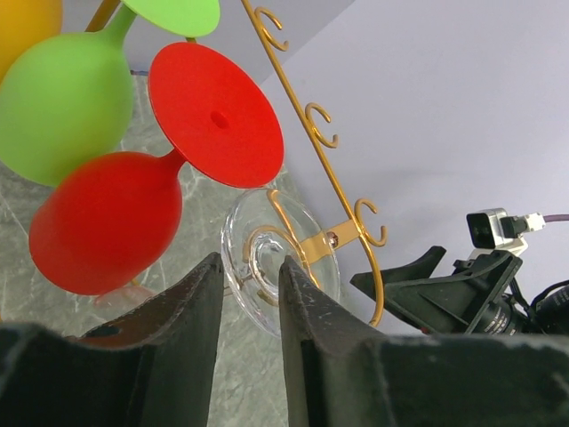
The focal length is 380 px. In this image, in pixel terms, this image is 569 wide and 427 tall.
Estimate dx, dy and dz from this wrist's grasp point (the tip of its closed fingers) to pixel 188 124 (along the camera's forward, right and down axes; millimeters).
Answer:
(12, -28, -56)

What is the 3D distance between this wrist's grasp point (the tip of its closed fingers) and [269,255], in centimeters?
1.5

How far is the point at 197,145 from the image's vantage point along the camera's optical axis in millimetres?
159

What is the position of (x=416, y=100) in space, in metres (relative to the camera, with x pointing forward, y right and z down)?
(0.705, 0.238, -0.205)

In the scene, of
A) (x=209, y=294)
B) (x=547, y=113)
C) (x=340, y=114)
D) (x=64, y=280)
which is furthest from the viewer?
(x=340, y=114)

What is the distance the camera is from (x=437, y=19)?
2.163 feet

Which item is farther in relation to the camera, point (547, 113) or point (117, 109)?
point (547, 113)

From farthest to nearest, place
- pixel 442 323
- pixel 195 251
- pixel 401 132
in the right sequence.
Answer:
pixel 401 132 > pixel 195 251 > pixel 442 323

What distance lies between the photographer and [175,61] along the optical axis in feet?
0.542

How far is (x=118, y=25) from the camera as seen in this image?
0.211 metres

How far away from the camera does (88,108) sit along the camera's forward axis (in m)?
0.229

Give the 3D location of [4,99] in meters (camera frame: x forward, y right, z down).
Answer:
(0.234, -0.179, -0.073)

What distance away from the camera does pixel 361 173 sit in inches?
31.16

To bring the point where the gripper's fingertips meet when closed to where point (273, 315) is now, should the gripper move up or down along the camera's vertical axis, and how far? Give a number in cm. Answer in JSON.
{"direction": "down", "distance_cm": 2.0}

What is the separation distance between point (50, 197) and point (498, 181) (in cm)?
66.6

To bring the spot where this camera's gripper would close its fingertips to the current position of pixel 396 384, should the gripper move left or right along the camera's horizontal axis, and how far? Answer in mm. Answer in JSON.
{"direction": "right", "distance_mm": 22}

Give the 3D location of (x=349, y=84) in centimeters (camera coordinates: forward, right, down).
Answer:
(76.5, 12.8, -25.5)

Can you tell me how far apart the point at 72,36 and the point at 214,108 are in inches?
4.83

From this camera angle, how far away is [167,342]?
0.217 feet

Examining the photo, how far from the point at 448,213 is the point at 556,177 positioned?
0.562 feet

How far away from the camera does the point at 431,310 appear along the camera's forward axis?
1.172 ft

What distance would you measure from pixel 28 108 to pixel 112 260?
0.106 metres

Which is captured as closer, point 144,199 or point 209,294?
point 209,294

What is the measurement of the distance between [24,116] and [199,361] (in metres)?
0.220

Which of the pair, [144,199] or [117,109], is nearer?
[144,199]

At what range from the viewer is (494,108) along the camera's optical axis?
0.644 meters

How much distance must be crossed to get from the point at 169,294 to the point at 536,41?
70.5cm
